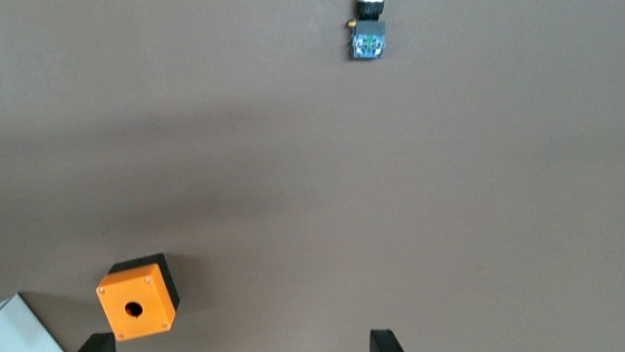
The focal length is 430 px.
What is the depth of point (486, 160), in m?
0.54
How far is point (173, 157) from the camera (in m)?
0.53
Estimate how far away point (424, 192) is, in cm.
54.8
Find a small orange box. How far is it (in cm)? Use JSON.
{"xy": [138, 296], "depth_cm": 51.7}
